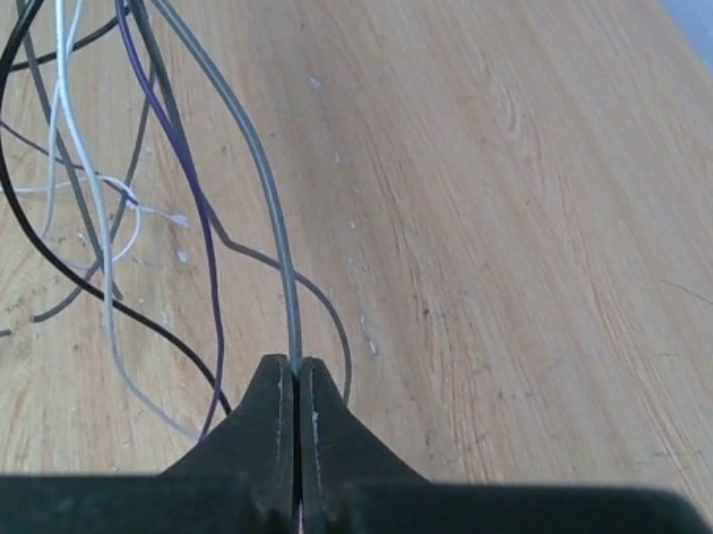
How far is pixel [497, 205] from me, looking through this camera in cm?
41.4
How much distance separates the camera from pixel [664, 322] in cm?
39.9
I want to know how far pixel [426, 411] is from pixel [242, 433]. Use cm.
23.3
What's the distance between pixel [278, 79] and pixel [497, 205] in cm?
16.9
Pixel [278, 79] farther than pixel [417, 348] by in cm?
8.8
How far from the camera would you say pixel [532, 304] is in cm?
37.5
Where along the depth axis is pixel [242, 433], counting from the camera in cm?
9.3
